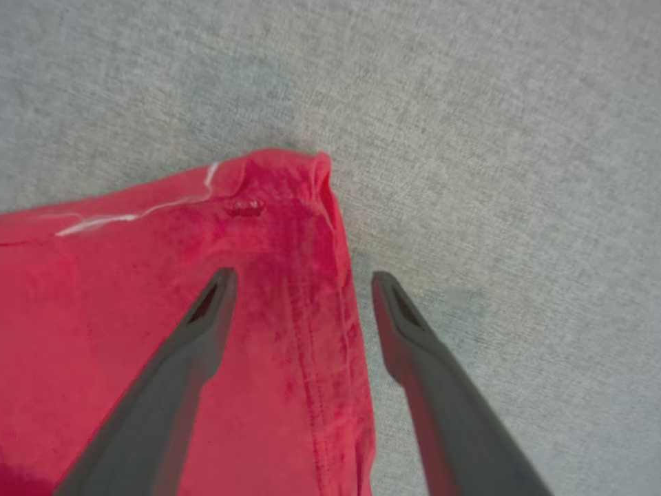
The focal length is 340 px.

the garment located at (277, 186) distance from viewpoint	11 centimeters
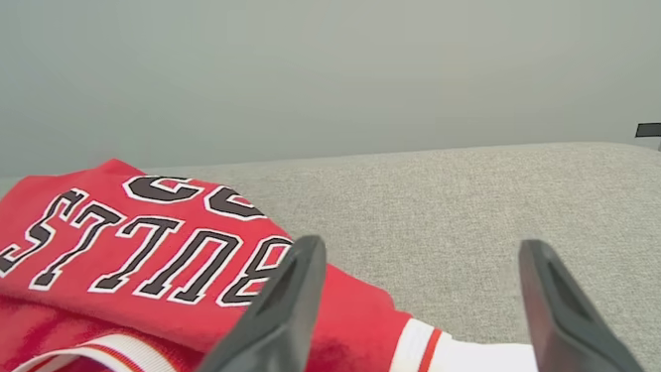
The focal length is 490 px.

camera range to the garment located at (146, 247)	26 centimeters
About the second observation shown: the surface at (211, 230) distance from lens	28 centimeters
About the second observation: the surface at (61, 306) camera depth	23 centimeters
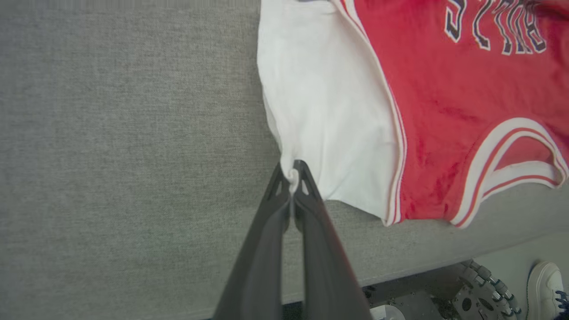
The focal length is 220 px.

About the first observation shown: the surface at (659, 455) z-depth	20 centimeters
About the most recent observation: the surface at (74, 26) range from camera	12 centimeters
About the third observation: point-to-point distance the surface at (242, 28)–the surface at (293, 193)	11 centimeters
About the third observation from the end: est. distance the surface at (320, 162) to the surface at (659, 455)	25 centimeters
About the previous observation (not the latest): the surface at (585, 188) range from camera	36 centimeters
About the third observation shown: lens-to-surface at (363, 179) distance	15 centimeters
